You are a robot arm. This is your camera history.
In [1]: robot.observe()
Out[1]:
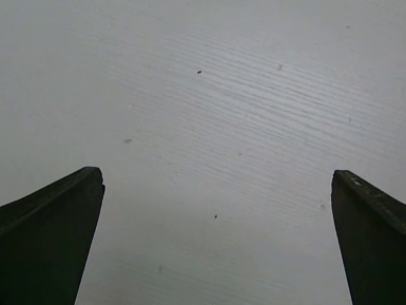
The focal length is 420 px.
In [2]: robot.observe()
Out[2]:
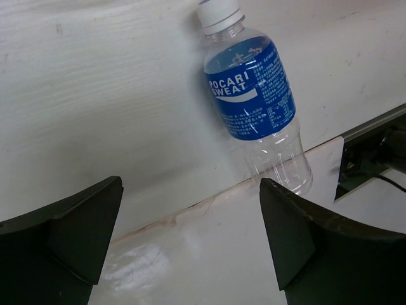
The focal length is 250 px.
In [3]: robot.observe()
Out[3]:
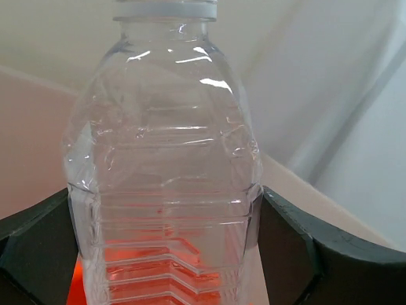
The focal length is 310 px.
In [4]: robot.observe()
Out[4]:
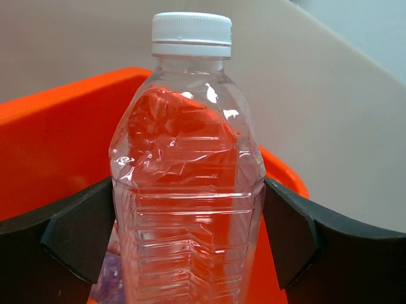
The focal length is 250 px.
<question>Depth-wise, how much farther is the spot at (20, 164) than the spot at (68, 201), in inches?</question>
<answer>4.7</answer>
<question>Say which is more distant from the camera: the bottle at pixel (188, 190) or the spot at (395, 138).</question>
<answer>spot at (395, 138)</answer>
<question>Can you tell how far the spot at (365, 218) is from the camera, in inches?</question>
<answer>21.7</answer>
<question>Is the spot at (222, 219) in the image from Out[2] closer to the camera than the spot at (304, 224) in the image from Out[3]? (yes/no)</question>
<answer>no</answer>
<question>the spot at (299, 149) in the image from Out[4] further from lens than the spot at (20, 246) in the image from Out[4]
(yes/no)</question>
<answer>yes</answer>
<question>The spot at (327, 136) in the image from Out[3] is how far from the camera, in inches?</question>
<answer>44.5</answer>
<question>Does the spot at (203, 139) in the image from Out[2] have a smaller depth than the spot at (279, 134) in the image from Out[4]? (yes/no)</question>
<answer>yes</answer>
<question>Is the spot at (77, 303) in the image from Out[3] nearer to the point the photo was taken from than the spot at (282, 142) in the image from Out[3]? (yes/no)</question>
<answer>yes</answer>
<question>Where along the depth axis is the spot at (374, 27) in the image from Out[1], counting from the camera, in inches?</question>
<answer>13.9</answer>
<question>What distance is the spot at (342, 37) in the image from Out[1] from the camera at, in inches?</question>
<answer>13.9</answer>
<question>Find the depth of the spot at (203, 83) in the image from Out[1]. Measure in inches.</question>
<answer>13.6</answer>
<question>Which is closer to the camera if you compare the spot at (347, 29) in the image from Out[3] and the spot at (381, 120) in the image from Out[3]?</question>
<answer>spot at (347, 29) in the image from Out[3]</answer>
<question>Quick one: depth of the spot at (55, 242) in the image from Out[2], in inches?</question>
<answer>3.2</answer>
